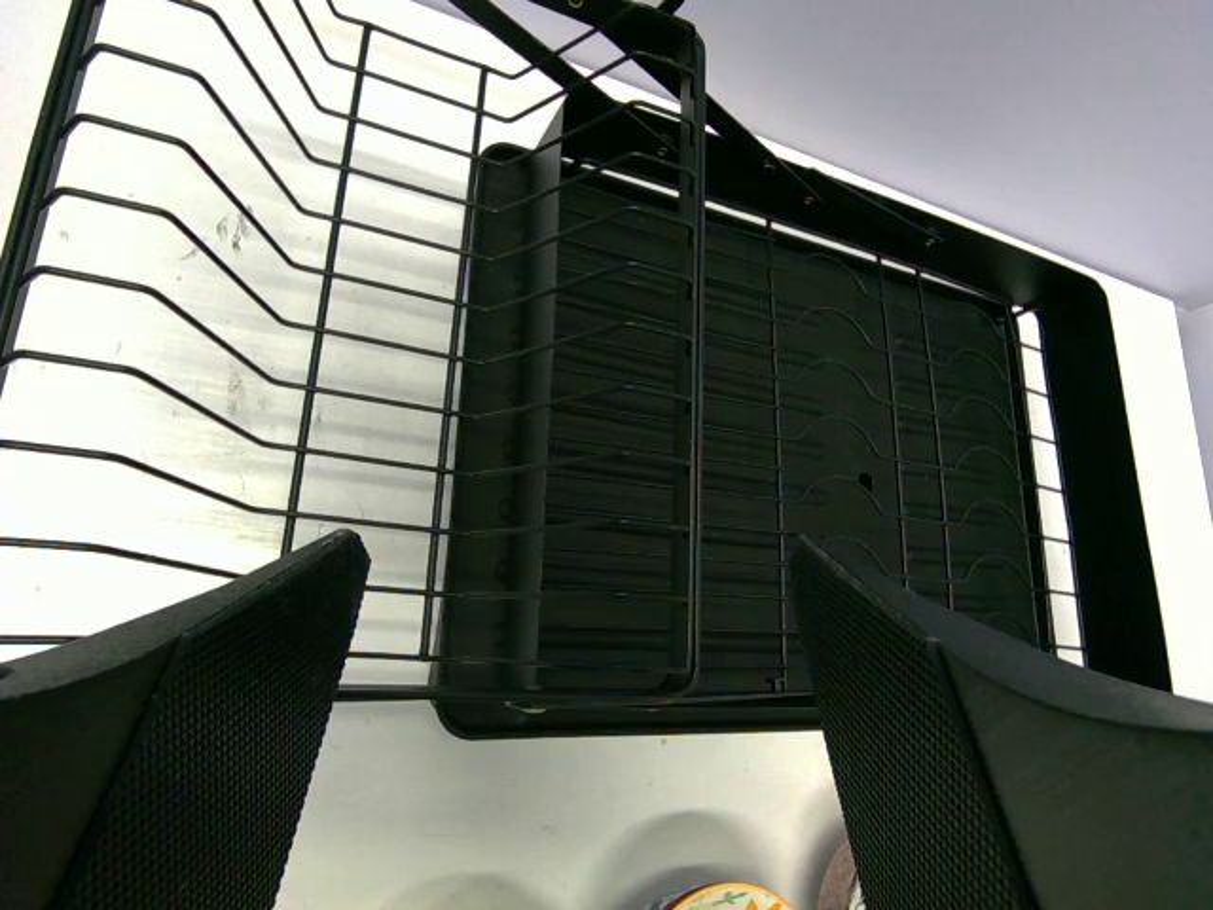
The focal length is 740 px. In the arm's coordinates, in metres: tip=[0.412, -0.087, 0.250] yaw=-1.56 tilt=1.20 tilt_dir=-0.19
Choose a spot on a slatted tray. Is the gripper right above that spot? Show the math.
Slatted tray: at (834, 436)
Going straight down, the gripper lands at: (372, 615)
Gap right in the picture ~ 0.270 m
Gap up in the picture ~ 0.119 m
Picture right, in the arm's axes = (cos(yaw), sin(yaw)) = (cos(-1.56), sin(-1.56)) = (0.011, -1.000)
Picture up, in the arm's axes = (-sin(yaw), cos(yaw)) = (1.000, 0.011)
Move = gap right * picture right + gap up * picture up = 0.270 * (0.011, -1.000) + 0.119 * (1.000, 0.011) = (0.122, -0.269) m
Goal = tip + move = (0.412, -0.087) + (0.122, -0.269) = (0.534, -0.356) m
Distance to move = sqrt(0.122**2 + (-0.269)**2) = 0.295 m
Lined up (within 0.02 m)? 0.295 >= 0.02, so no
